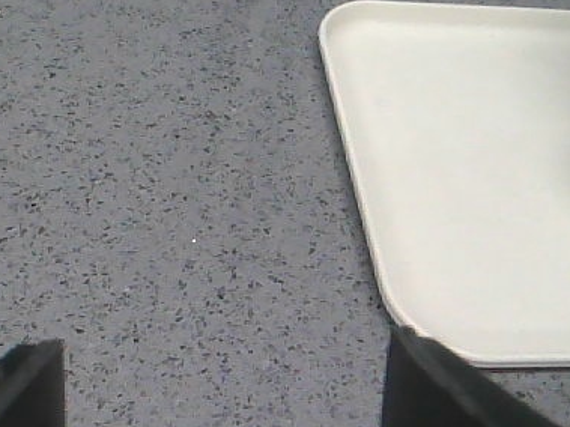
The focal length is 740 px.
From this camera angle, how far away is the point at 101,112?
0.335 metres

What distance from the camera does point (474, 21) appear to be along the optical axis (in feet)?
1.386

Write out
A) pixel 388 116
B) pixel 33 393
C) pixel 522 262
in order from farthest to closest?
pixel 388 116 > pixel 522 262 > pixel 33 393

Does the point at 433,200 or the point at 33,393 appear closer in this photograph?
the point at 33,393

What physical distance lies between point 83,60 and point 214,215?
113mm

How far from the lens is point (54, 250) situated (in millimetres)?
281

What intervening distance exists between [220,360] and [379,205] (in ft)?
0.346

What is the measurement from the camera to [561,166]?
1.195 ft

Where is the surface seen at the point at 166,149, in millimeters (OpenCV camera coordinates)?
(-53, -29, 327)

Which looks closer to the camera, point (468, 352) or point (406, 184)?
point (468, 352)

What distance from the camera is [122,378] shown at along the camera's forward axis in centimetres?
25.3

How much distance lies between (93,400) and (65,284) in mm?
49

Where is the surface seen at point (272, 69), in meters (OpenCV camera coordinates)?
(-0.006, -0.073, 0.376)

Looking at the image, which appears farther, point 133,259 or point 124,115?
point 124,115

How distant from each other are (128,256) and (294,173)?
0.087 meters

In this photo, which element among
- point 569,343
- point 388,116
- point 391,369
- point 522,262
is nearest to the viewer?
point 391,369

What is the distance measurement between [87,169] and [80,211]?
0.024 metres

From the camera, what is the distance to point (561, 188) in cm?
35.3

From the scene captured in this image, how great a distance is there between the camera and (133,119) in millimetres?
335

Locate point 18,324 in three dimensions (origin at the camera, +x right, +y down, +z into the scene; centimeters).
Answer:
(-9.5, 4.0, 25.8)

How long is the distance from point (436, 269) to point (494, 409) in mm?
219

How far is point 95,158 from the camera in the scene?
0.316m

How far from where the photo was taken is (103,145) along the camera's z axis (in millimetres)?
322
